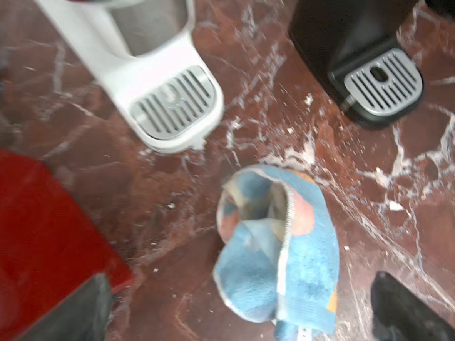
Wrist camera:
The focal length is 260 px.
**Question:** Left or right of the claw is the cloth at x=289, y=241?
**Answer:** right

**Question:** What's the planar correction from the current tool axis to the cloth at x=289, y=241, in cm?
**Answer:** right: 3.8 / down: 6.9

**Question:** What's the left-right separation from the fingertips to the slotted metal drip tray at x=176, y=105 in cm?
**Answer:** left: 7.7

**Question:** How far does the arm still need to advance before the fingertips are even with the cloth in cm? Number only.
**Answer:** 8.4

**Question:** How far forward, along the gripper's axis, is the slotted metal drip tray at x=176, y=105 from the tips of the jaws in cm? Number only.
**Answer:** 23.8

